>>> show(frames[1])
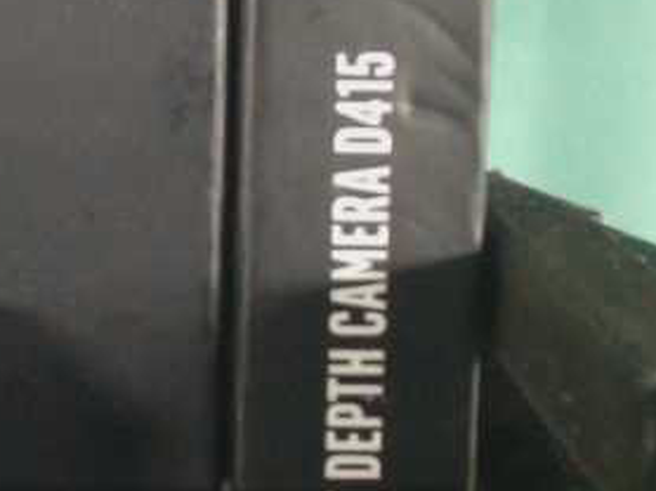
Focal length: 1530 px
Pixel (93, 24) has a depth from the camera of 11.7 centimeters.
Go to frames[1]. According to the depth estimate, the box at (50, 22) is 11.7 centimeters from the camera.
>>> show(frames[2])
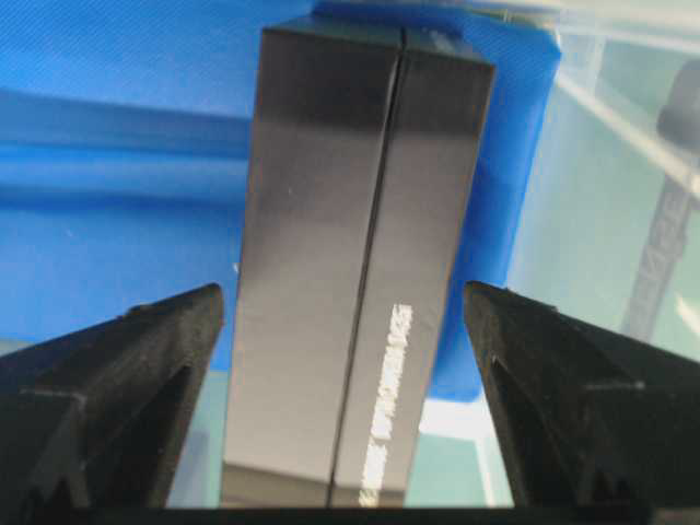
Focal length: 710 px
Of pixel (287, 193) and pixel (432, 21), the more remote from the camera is pixel (432, 21).
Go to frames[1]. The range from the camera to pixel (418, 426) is 12.7 centimeters.
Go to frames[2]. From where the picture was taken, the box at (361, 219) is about 16.8 centimeters away.
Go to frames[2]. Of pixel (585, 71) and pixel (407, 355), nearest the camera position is pixel (407, 355).
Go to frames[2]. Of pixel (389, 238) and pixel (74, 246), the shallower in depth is pixel (389, 238).
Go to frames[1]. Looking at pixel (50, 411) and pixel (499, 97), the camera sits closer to pixel (50, 411).
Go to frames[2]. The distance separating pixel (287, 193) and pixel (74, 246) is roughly 13.3 centimeters.
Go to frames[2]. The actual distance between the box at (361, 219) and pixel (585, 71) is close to 9.2 centimeters.
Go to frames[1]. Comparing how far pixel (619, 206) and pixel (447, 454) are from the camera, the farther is pixel (619, 206).
